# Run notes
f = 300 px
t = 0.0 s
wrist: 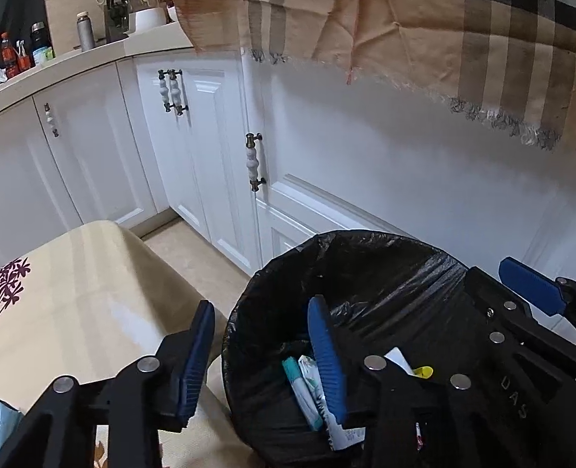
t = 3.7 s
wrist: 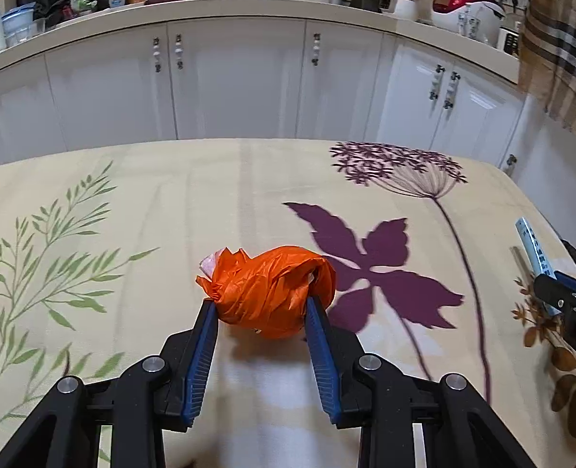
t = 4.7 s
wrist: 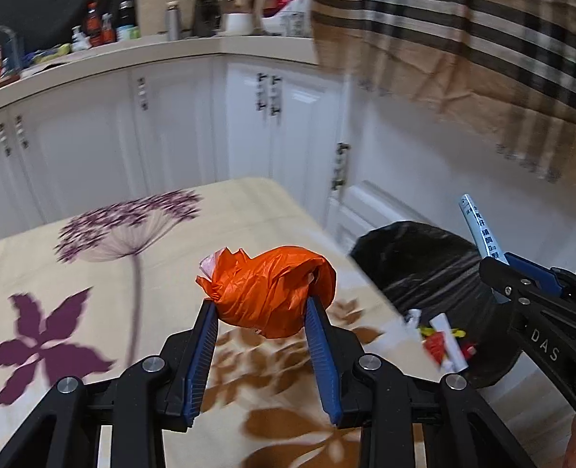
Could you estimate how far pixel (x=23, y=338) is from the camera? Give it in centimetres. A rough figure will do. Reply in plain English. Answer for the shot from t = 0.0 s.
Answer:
It's roughly 14 cm from the lens.
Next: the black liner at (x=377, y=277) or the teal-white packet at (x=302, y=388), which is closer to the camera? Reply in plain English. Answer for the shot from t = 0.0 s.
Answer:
The teal-white packet.
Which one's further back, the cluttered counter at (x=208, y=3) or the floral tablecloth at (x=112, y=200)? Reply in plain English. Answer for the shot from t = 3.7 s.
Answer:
The cluttered counter is deeper.
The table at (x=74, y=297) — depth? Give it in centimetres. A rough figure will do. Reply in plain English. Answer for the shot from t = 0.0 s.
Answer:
About 17 cm from the camera.
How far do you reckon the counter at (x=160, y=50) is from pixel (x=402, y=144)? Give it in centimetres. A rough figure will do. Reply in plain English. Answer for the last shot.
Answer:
~79 cm
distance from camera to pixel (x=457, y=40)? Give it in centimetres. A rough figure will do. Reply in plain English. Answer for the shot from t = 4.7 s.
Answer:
Maybe 29 cm.
